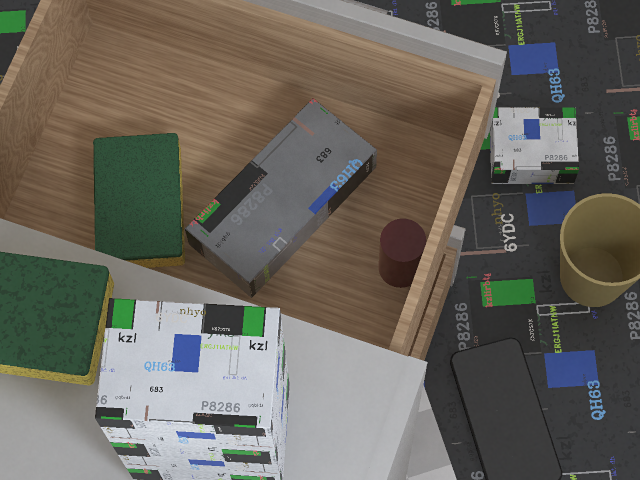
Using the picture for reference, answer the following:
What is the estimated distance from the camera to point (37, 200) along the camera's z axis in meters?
1.21

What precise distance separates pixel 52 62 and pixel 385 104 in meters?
0.26

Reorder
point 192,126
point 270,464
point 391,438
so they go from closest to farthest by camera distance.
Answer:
point 270,464, point 391,438, point 192,126

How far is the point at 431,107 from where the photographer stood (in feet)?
3.91

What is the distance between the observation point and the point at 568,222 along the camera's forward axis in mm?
1432

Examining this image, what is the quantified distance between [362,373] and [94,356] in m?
0.17

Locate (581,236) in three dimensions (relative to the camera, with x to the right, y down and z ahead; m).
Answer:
(0.250, -0.003, 1.491)

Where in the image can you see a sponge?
(139, 199)

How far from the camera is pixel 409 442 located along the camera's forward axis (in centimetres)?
116.7

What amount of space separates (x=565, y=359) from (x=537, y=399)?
0.168 ft

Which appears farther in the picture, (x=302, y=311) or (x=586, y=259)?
(x=586, y=259)

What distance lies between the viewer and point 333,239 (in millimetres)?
1199

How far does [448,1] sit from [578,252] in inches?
11.93

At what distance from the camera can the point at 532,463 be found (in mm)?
1440

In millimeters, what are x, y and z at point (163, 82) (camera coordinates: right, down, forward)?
(-125, -126, 1248)

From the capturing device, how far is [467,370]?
1.47 meters

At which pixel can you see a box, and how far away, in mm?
[194,390], 838 mm

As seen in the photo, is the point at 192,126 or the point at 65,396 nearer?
the point at 65,396

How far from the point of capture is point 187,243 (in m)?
1.20
